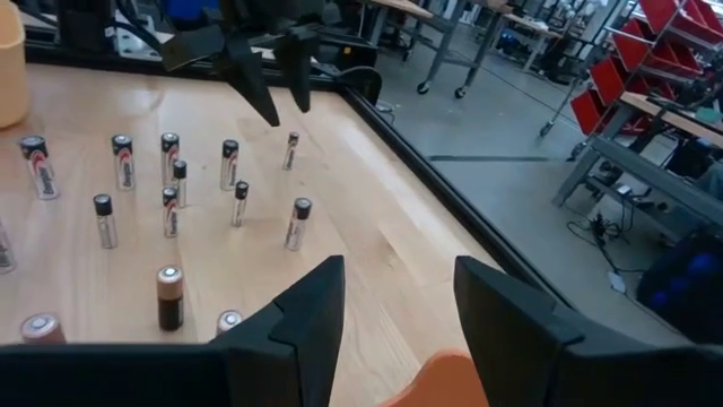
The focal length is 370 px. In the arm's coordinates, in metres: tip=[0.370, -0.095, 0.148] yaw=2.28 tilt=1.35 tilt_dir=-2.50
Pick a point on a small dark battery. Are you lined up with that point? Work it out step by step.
Small dark battery: at (229, 148)
Where the gripper would land if lowered straight down: below the picture
Error right in the picture ≈ -0.107 m
Error up in the picture ≈ 0.206 m
Picture right, in the arm's axes = (cos(yaw), sin(yaw)) = (cos(2.28), sin(2.28)) = (-0.651, 0.759)
Picture up, in the arm's axes = (-sin(yaw), cos(yaw)) = (-0.759, -0.651)
Move = error right × picture right + error up × picture up = -0.107 × (-0.651, 0.759) + 0.206 × (-0.759, -0.651) = (-0.087, -0.215) m
Goal = tip + move = (0.370, -0.095) + (-0.087, -0.215) = (0.283, -0.310) m
Length of the move = √((-0.087)² + (-0.215)²) = 0.232 m
Lined up (within 0.02 m)? 0.232 ≥ 0.02, so no
